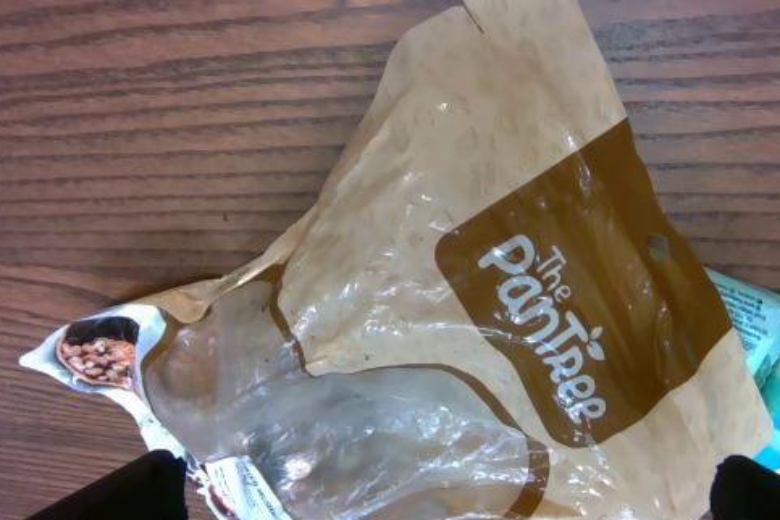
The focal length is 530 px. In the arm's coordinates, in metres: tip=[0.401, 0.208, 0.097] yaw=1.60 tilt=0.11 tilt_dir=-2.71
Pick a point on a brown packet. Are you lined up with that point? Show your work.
Brown packet: at (464, 360)
Spot straight below the gripper: (469, 364)
Offset right in the picture ≈ -0.002 m
Offset up in the picture ≈ 0.001 m
Picture right, in the arm's axes = (cos(yaw), sin(yaw)) = (cos(1.60), sin(1.60)) = (-0.029, 1.000)
Picture up, in the arm's axes = (-sin(yaw), cos(yaw)) = (-1.000, -0.029)
Move = offset right × picture right + offset up × picture up = -0.002 × (-0.029, 1.000) + 0.001 × (-1.000, -0.029) = (-0.001, -0.002) m
Target = tip + move = (0.401, 0.208) + (-0.001, -0.002) = (0.400, 0.206) m
Distance to move = √((-0.001)² + (-0.002)²) = 0.002 m
Lined up (within 0.02 m)? 0.002 < 0.02, so yes
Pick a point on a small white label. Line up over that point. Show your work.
Small white label: at (243, 490)
Spot straight below the gripper: (469, 364)
Offset right in the picture ≈ -0.082 m
Offset up in the picture ≈ -0.065 m
Picture right, in the arm's axes = (cos(yaw), sin(yaw)) = (cos(1.60), sin(1.60)) = (-0.029, 1.000)
Picture up, in the arm's axes = (-sin(yaw), cos(yaw)) = (-1.000, -0.029)
Move = offset right × picture right + offset up × picture up = -0.082 × (-0.029, 1.000) + (-0.065) × (-1.000, -0.029) = (0.067, -0.080) m
Target = tip + move = (0.401, 0.208) + (0.067, -0.080) = (0.468, 0.128) m
Distance to move = √(0.067² + (-0.080)²) = 0.104 m
Lined up before the move (within 0.02 m)? 0.104 ≥ 0.02, so no
